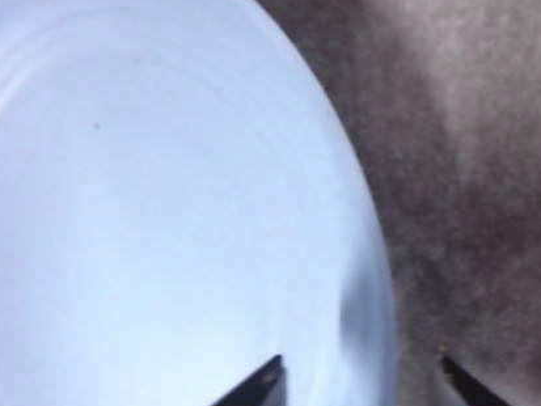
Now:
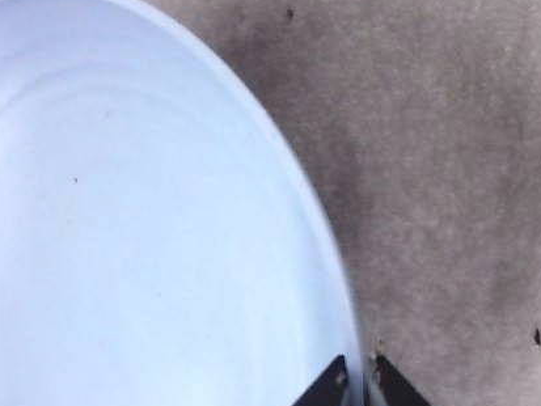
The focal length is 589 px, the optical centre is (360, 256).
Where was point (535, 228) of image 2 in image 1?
out of view
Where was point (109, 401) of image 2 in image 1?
out of view
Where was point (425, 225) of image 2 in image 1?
[425, 255]
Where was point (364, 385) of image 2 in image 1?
on the gripper
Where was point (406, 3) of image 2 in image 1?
out of view
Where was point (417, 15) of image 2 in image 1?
out of view
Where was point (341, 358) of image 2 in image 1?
on the gripper
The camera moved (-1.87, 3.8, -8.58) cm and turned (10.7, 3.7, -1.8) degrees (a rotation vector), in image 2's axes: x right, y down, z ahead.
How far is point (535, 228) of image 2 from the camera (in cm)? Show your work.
Match in image 1: out of view, so can't triangulate
Depth ≈ 21.1 cm
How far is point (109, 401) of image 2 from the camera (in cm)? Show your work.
Match in image 1: out of view, so can't triangulate
Depth ≈ 18.8 cm
